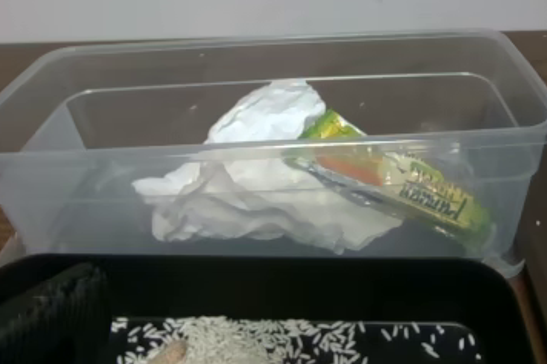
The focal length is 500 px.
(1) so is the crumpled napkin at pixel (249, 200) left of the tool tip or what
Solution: yes
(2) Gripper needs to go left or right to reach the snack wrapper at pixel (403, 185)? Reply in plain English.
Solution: Looks like right.
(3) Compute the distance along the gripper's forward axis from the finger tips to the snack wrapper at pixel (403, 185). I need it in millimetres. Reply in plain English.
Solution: About 148mm, forward only.
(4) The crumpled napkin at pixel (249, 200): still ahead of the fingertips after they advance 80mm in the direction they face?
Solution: yes
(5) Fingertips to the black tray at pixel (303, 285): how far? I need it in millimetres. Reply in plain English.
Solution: 179mm from the fingertips.
